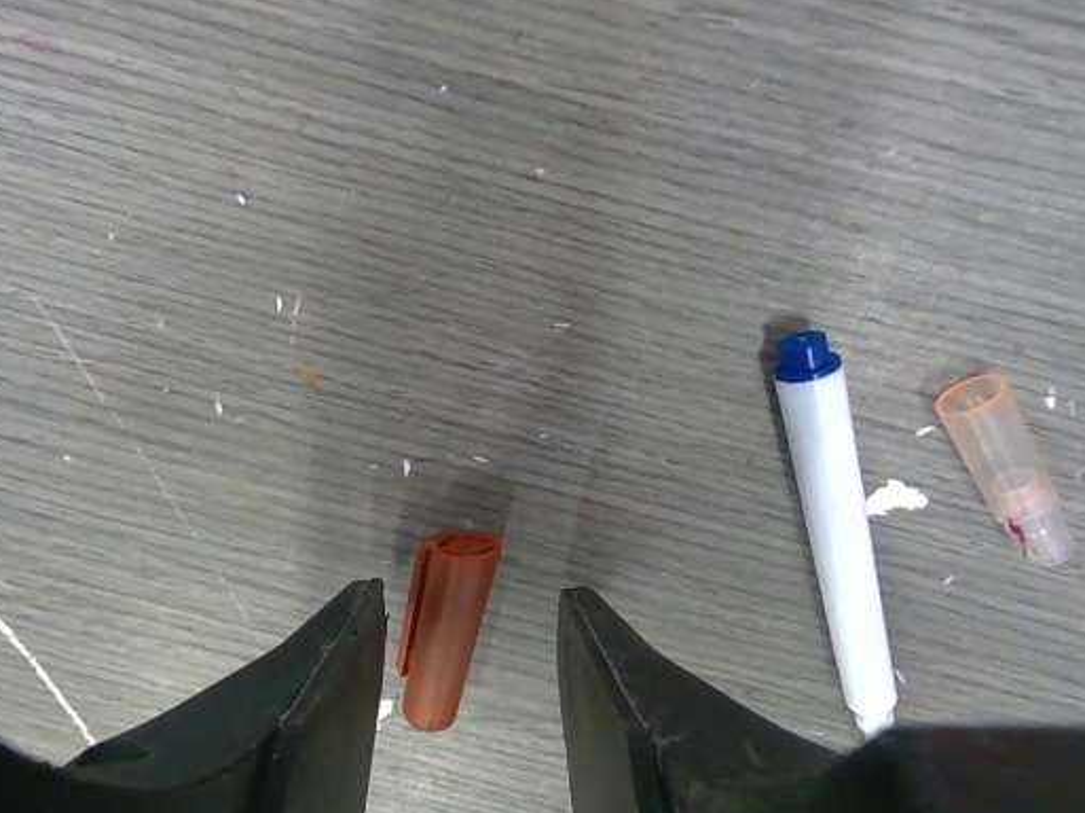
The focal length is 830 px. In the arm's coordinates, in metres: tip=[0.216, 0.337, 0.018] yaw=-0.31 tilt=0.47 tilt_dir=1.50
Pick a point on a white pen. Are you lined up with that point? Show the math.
White pen: pixel (811, 375)
Where the gripper would land: (469, 602)
Error right in the image ≈ 0.052 m
Error up in the image ≈ 0.044 m
Image right, in the arm's axes = (cos(yaw), sin(yaw)) = (cos(-0.31), sin(-0.31)) = (0.952, -0.305)
Image up, in the arm's axes = (-sin(yaw), cos(yaw)) = (0.305, 0.952)
Move = error right · image right + error up · image up = 0.052 · (0.952, -0.305) + 0.044 · (0.305, 0.952) = (0.063, 0.026) m
Target = tip + move = (0.216, 0.337) + (0.063, 0.026) = (0.279, 0.363) m
Length of the move = √(0.063² + 0.026²) = 0.068 m
Lined up (within 0.02 m)? 0.068 ≥ 0.02, so no
